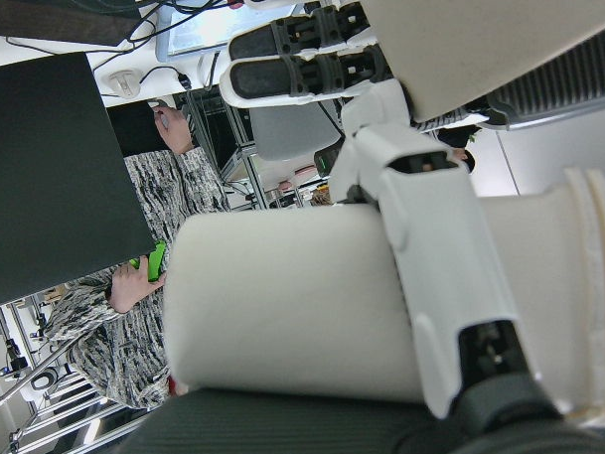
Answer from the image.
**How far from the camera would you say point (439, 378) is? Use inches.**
3.4 inches

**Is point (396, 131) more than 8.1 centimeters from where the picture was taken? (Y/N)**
Y

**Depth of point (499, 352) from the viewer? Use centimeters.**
8.4 centimeters

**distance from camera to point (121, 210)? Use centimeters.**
62.0 centimeters

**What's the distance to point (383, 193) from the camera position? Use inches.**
4.0 inches

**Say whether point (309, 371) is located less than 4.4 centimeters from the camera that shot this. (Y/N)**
N

